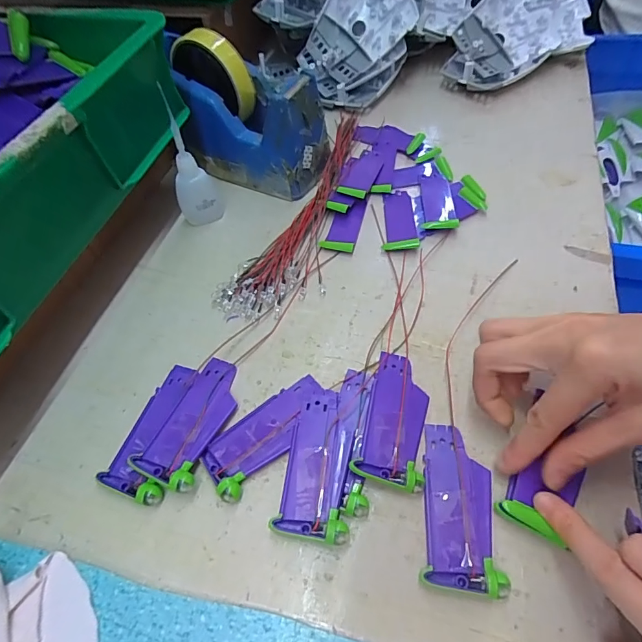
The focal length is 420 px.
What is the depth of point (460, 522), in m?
0.239
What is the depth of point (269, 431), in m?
0.269
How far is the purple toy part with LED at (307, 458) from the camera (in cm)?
25.8
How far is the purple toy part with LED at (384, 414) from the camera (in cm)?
27.2
